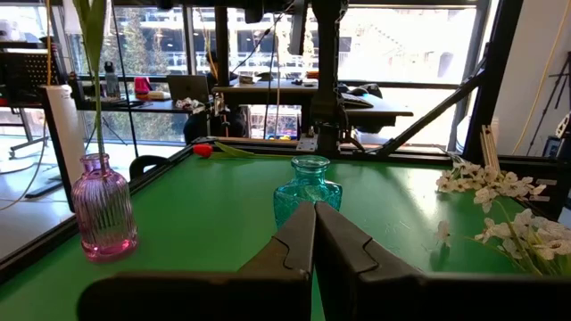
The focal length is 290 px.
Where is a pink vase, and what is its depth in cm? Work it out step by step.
Location: (100, 192)
Edges: (93, 154), (113, 259)
Size in the image = √((113 − 93)² + (259 − 154)²) = 107 px
Physical size ≈ 13.2 cm
Depth = focal length × physical size ÷ size in the image = 290 × 13.2 ÷ 107 = 35.8 cm
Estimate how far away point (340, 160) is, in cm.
75.9
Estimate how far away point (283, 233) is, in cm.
7.6
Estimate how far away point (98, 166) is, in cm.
34.9
